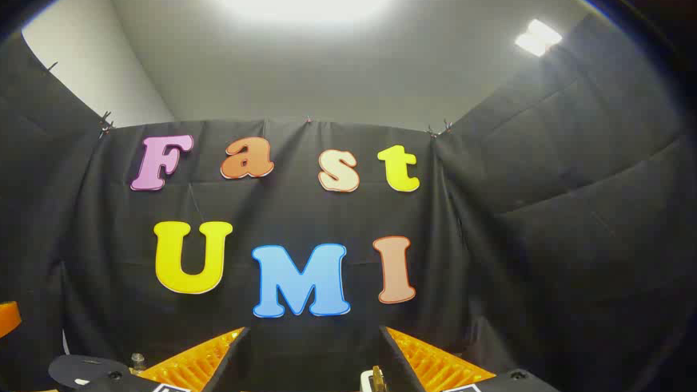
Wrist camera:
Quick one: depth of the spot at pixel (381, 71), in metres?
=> 2.305
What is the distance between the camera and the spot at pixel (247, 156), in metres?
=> 1.065
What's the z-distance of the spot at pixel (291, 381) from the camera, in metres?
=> 0.648
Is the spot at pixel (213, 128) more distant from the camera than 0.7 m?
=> yes
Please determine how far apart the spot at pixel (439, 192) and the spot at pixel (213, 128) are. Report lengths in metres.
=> 1.165
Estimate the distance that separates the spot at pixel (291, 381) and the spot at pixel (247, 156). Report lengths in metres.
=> 1.056
